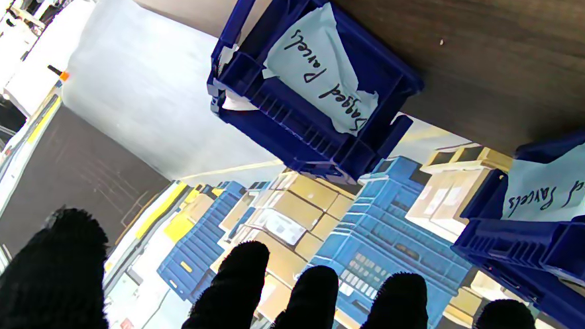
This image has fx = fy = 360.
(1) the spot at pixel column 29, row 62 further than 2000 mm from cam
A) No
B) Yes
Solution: B) Yes
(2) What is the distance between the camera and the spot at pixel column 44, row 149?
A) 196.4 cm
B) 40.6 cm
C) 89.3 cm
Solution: C) 89.3 cm
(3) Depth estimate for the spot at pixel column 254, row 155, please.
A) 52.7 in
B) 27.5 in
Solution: B) 27.5 in
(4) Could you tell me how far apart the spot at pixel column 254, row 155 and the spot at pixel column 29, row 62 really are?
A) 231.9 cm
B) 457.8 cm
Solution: B) 457.8 cm
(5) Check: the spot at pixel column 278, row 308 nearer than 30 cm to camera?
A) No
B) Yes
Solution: A) No
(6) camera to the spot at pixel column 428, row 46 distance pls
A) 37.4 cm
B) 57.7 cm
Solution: A) 37.4 cm
